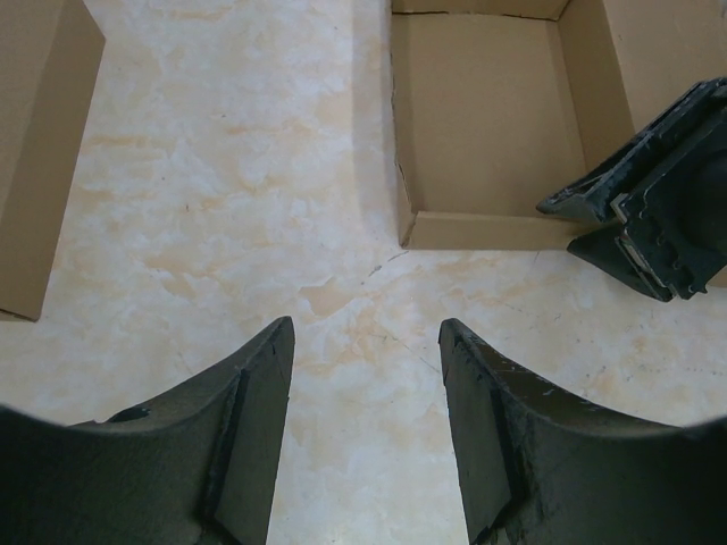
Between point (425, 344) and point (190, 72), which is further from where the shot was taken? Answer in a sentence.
I think point (190, 72).
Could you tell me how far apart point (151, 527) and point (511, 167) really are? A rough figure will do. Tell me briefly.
Estimated: 0.40 m.
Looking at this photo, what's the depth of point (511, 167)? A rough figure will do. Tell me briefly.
Roughly 0.40 m from the viewpoint.
